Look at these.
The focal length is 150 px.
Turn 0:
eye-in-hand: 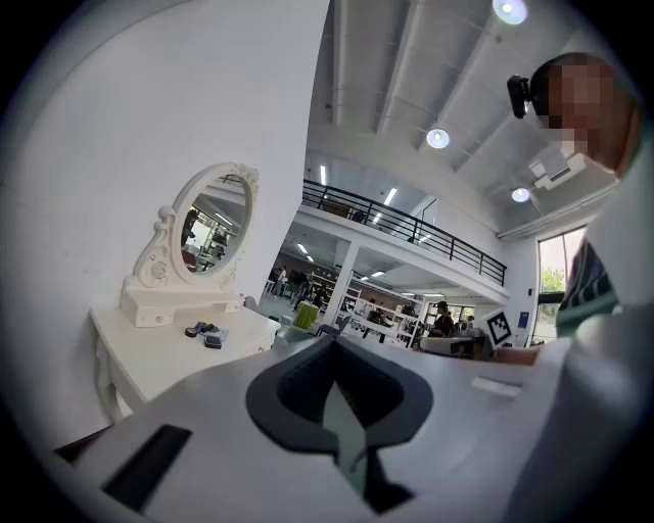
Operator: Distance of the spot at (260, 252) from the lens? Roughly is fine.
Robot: roughly 131 centimetres
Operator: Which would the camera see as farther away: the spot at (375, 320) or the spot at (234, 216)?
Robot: the spot at (375, 320)
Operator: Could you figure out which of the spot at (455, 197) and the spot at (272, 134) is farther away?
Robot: the spot at (455, 197)
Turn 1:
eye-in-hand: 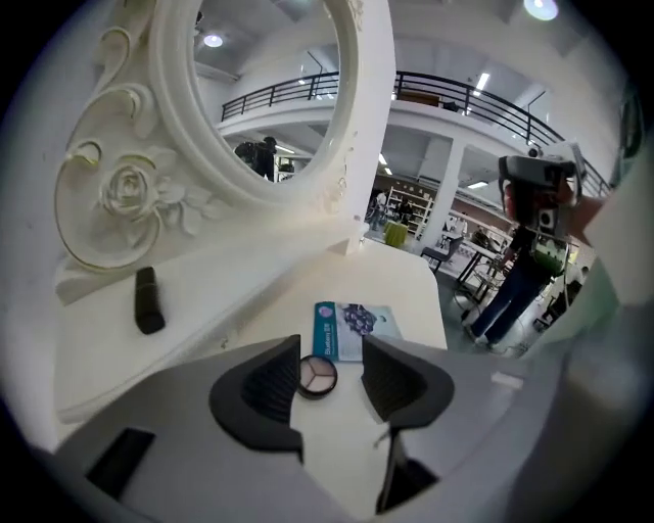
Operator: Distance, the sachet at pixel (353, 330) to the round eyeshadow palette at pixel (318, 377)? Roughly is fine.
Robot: roughly 10 centimetres
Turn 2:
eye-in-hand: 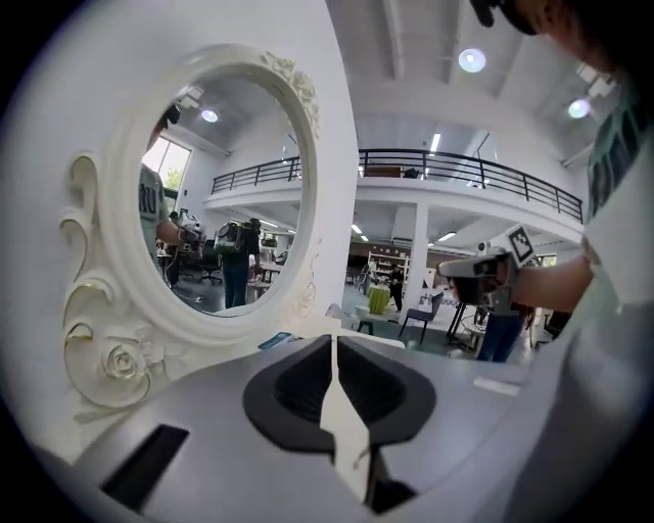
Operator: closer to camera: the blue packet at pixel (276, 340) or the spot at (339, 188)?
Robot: the blue packet at pixel (276, 340)
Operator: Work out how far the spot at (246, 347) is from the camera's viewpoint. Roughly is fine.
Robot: roughly 31 centimetres
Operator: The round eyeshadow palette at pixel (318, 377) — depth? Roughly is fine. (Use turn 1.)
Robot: roughly 15 centimetres
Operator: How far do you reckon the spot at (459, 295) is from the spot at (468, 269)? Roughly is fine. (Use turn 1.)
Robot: roughly 57 centimetres
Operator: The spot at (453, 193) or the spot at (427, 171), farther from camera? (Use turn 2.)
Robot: the spot at (427, 171)
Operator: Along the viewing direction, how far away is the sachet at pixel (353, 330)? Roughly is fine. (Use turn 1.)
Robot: roughly 23 centimetres
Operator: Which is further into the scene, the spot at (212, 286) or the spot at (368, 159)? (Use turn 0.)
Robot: the spot at (368, 159)
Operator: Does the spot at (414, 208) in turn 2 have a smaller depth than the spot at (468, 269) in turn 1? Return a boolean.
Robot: false
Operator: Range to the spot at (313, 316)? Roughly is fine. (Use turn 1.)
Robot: roughly 25 centimetres
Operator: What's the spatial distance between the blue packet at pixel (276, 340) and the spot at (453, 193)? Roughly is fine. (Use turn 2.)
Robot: roughly 349 centimetres
